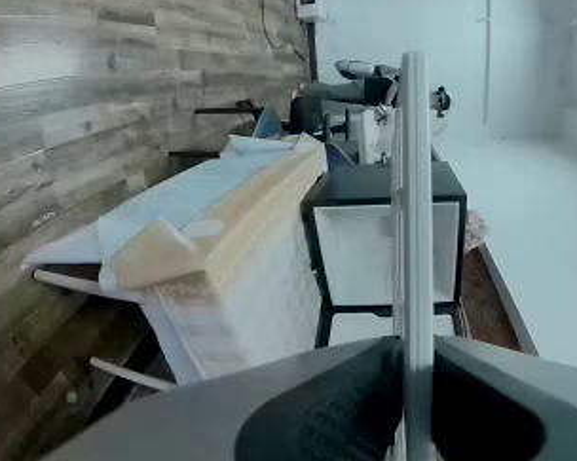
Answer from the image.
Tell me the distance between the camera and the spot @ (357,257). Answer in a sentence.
The spot @ (357,257) sits about 1.05 m away.
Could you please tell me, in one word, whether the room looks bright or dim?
Bright
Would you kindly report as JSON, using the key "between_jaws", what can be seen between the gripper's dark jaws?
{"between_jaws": "long pale bar"}
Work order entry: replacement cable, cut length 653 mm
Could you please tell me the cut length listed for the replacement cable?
653 mm
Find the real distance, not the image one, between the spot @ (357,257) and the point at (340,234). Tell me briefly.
approx 0.11 m
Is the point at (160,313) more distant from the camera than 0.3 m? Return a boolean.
True
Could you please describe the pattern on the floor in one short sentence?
The floor has a wood-grain plank pattern in brown and grey tones.
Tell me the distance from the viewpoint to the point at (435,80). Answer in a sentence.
The depth is 3.02 m.
